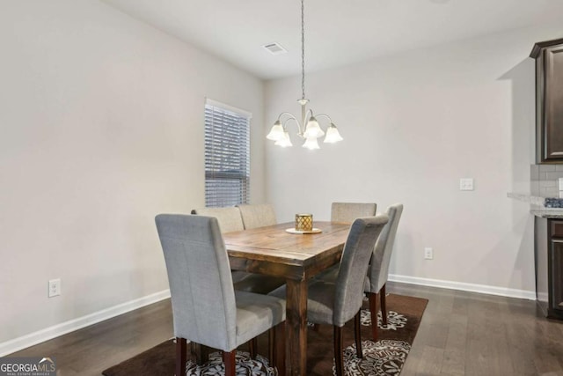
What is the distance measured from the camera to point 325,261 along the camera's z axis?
1920 millimetres

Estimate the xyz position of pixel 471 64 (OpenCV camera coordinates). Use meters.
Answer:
(1.99, -1.29, 3.54)

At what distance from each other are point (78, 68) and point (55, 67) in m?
0.17

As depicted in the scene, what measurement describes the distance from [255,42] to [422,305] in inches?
122

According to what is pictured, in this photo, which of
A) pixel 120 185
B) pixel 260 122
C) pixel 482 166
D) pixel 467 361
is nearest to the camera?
pixel 467 361

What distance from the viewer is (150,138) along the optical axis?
324 centimetres

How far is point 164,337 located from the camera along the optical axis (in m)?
2.45

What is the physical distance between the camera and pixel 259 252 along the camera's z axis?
1.80 meters

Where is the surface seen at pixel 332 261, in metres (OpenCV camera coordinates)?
(0.30, 0.44, 2.01)

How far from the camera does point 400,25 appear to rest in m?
3.23

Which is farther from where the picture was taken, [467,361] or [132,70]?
[132,70]

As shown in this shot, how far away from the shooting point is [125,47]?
2992 mm

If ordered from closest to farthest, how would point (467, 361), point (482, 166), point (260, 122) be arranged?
1. point (467, 361)
2. point (482, 166)
3. point (260, 122)

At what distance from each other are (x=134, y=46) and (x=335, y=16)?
1.85 m

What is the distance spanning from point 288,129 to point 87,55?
8.57 feet

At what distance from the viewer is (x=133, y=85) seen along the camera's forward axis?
3061 mm

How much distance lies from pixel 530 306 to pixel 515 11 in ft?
8.65

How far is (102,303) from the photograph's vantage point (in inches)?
111

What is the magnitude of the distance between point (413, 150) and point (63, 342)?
3.69m

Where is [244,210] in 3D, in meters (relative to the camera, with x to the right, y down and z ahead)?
(-0.33, 0.21, 3.05)

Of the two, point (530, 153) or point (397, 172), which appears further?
point (397, 172)

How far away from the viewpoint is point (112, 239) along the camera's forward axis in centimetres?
290
